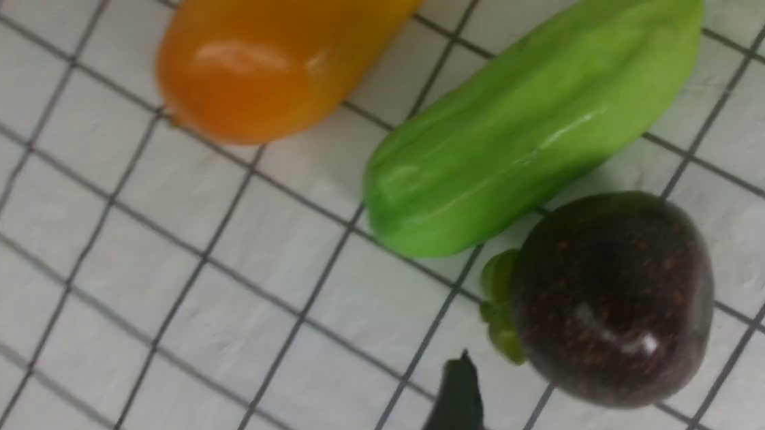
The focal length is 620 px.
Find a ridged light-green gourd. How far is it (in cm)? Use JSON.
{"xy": [531, 123], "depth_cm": 19.1}
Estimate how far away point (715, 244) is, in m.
0.22
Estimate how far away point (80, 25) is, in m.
0.28
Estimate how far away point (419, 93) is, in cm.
24.3
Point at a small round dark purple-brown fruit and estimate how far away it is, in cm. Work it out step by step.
Location: (610, 300)
Opposite edges: (565, 392), (647, 194)
Size in pixels = √((647 - 565)² + (392 - 194)²) = 214 px
Actual size ≈ 6.3 cm
Depth = focal length · actual size / size in pixels = 620 · 6.3 / 214 = 18.3 cm
